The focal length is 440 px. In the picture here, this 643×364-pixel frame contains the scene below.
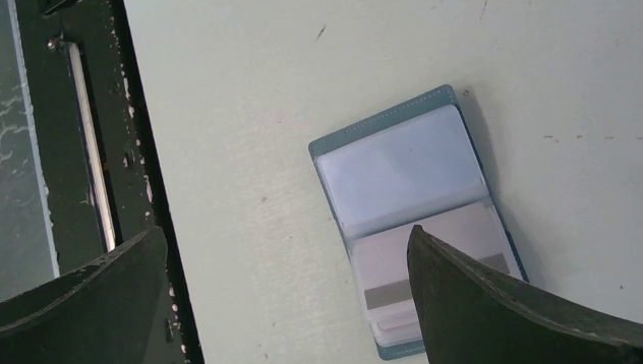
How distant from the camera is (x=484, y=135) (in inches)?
11.49

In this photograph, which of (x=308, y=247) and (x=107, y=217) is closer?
(x=308, y=247)

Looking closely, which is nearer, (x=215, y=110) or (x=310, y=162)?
(x=310, y=162)

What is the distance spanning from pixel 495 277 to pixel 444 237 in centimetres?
17.5

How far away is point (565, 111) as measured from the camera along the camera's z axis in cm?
27.8

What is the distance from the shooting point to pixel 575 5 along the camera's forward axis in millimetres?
282

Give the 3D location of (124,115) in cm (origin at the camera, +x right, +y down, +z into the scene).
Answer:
(-17.9, -6.1, 38.7)

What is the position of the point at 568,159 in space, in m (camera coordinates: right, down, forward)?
(0.149, -0.014, 0.276)

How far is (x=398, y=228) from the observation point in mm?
289

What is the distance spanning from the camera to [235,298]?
1.108 feet

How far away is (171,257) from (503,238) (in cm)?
25.3

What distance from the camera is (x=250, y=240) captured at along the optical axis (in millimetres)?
338

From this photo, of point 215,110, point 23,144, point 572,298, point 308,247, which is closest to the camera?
point 572,298

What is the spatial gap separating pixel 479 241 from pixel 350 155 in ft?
0.32

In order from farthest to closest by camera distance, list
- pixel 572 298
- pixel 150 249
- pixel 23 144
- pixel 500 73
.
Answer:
pixel 23 144 > pixel 500 73 > pixel 572 298 > pixel 150 249

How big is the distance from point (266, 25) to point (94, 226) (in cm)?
23.3

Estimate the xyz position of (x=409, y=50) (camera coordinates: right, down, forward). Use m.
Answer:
(0.061, -0.092, 0.312)

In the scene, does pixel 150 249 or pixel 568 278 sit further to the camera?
pixel 568 278

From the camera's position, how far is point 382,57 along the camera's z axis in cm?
31.8

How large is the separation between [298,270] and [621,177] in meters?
0.21

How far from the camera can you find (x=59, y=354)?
0.07 metres

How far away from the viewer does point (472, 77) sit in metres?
0.30

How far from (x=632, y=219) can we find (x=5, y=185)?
0.53m
